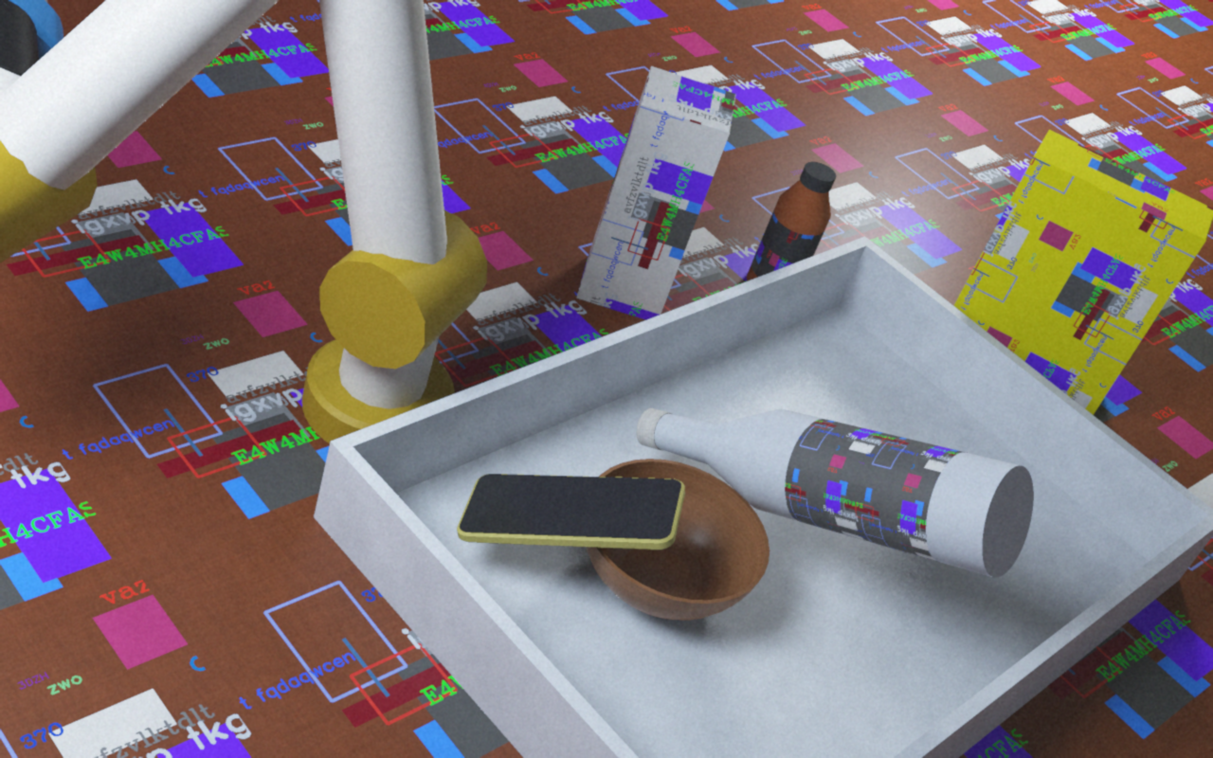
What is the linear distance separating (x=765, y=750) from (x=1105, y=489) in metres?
0.446

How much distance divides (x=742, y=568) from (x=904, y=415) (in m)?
0.308

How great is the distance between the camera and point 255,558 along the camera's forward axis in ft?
3.384

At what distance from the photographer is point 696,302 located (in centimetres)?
126.2

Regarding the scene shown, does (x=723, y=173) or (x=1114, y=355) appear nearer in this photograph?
(x=1114, y=355)

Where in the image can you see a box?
(1082, 265)

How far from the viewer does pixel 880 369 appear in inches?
54.64

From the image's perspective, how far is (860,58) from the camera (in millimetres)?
1873

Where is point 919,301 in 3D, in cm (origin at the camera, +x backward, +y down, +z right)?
(-137.8, -7.0, 28.2)

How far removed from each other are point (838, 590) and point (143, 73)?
2.030ft

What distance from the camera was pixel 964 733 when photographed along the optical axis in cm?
101.8

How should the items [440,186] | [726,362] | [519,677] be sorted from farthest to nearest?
[726,362] > [440,186] > [519,677]

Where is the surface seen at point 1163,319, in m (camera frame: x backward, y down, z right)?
(-1.600, -0.062, 0.582)

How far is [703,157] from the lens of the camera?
48.97 inches

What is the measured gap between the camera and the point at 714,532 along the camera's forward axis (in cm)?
113.6

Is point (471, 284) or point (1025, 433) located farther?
point (1025, 433)

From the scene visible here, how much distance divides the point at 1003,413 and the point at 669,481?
0.415m

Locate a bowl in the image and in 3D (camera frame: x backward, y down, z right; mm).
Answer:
[698, 554], at (-1134, 130, 68)

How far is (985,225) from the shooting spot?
1.645 meters
